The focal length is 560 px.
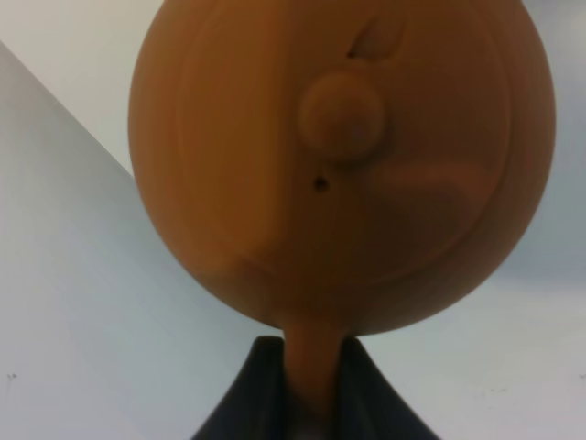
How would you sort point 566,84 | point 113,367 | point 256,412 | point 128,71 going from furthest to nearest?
1. point 113,367
2. point 128,71
3. point 566,84
4. point 256,412

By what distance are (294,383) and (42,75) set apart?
0.935ft

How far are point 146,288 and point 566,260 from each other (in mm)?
242

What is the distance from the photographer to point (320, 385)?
0.318 feet

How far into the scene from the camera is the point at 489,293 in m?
0.242

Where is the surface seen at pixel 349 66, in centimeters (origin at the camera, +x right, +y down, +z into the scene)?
(0.9, -2.4, 8.8)

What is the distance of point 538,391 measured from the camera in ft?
0.868

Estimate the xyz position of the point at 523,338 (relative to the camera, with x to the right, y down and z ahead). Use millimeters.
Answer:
(102, 53, 248)

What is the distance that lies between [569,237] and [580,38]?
75 millimetres

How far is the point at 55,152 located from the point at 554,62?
28.7cm

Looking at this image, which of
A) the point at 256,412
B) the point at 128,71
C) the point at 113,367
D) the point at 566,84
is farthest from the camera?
the point at 113,367

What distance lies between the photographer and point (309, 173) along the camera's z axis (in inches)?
3.55

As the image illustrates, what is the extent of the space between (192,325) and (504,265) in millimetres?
204

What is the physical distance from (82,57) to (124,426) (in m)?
0.203

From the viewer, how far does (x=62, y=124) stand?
0.342 metres

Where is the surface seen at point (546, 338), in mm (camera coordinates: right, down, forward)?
(108, 51, 240)

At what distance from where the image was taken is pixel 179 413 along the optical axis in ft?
1.108

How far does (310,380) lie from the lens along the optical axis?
0.318 ft

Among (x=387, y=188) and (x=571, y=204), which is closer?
(x=387, y=188)

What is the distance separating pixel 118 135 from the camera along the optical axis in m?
0.315

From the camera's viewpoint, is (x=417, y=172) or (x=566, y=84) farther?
(x=566, y=84)

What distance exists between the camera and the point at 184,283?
363 mm

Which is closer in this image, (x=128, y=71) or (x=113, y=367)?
(x=128, y=71)
